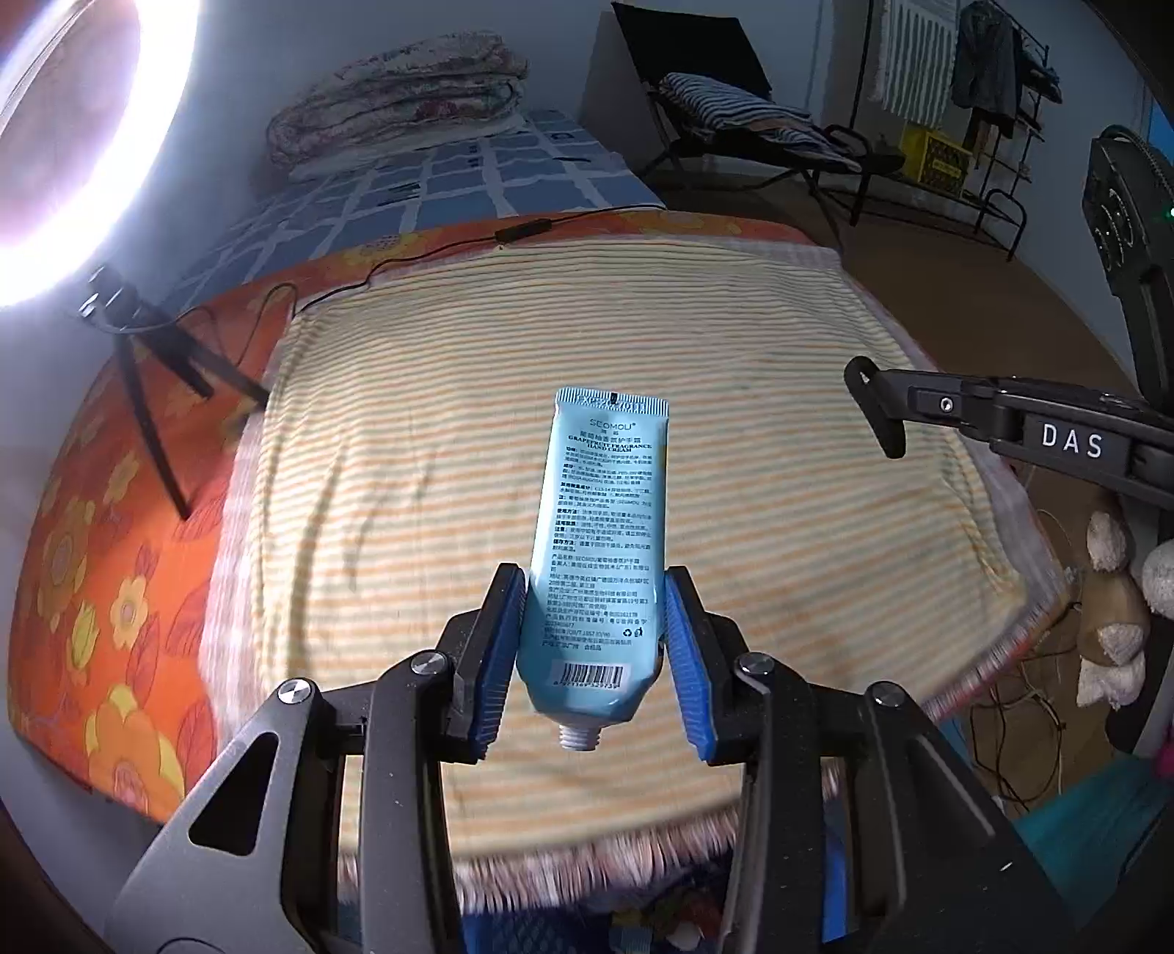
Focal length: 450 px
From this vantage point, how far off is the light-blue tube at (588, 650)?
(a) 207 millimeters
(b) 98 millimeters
b
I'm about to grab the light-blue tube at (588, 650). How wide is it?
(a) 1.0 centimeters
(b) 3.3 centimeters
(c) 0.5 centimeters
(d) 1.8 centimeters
b
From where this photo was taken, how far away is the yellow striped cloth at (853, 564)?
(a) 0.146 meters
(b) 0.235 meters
b
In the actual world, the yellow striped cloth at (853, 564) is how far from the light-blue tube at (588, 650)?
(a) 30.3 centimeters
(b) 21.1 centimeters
b
